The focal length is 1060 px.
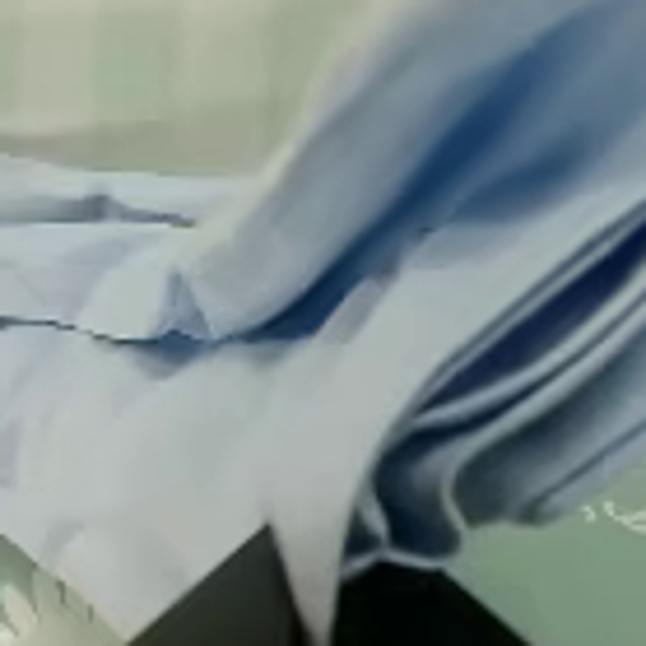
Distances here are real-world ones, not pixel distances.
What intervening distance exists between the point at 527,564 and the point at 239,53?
0.702 ft

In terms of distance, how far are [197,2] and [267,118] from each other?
0.178ft

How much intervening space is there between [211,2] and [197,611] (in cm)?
30.9

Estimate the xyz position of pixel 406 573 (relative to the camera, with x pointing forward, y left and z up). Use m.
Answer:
(0.160, -0.013, -0.038)

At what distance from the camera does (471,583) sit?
0.38 metres

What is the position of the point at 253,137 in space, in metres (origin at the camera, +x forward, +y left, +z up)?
(0.402, 0.026, 0.070)

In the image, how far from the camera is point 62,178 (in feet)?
1.44

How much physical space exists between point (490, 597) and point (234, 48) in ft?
0.73

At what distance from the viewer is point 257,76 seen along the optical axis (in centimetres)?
39.9

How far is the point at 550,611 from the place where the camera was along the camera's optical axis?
366 millimetres

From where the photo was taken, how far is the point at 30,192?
0.45 m

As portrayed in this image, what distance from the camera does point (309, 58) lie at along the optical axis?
1.277 feet

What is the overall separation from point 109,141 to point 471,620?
32.7cm

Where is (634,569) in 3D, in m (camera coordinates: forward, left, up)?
(0.353, -0.103, -0.082)

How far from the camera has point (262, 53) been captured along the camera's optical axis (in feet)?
1.30

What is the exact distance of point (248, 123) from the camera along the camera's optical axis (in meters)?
0.40

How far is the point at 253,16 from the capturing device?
1.306 ft

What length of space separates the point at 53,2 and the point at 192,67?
0.241 ft
